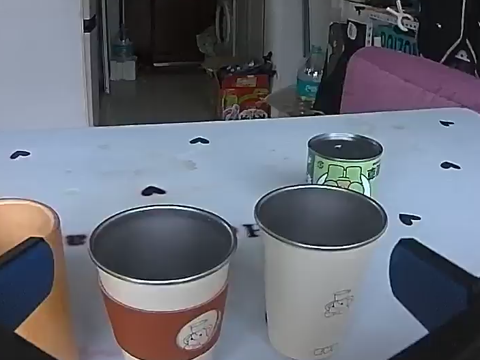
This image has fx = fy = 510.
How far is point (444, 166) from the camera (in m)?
0.654
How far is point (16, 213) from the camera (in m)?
0.291
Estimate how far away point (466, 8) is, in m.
1.075
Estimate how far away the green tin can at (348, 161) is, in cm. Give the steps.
Real size ≈ 7.3 cm
Edges: (308, 153), (380, 168)
Size in the image = √((380 − 308)² + (168 − 153)²) = 74 px
Distance = focal length × real size / size in the image = 510 × 7.3 / 74 = 50.3 cm
